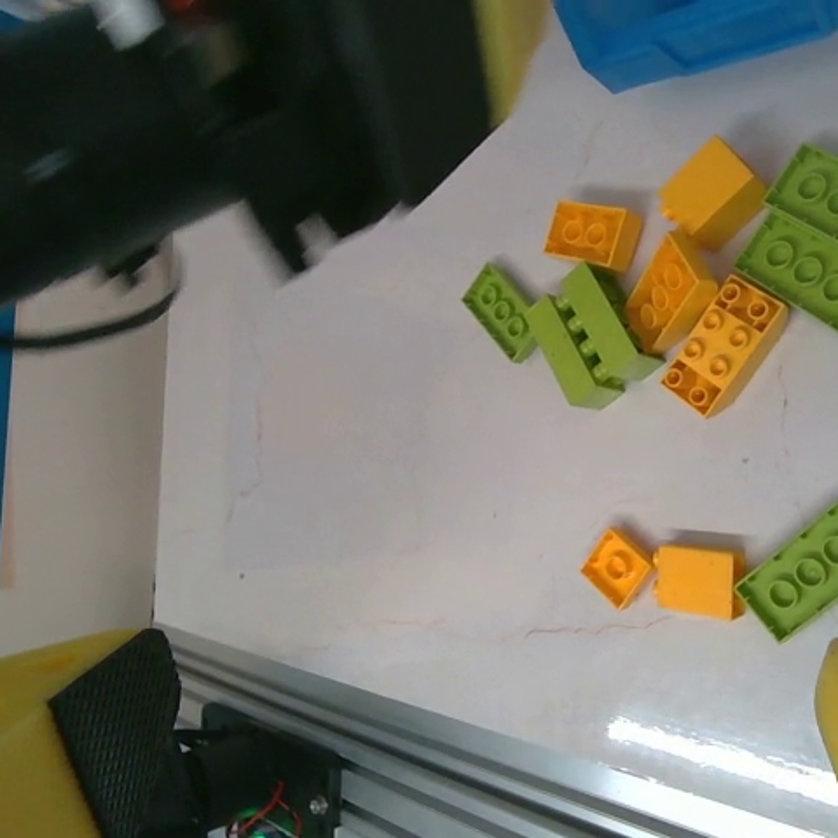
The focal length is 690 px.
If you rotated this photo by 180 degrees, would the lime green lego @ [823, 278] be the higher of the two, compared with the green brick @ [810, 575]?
no
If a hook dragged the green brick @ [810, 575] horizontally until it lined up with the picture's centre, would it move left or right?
left
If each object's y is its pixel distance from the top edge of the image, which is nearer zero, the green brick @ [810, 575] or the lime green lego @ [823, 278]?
the lime green lego
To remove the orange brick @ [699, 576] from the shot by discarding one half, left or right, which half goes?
right
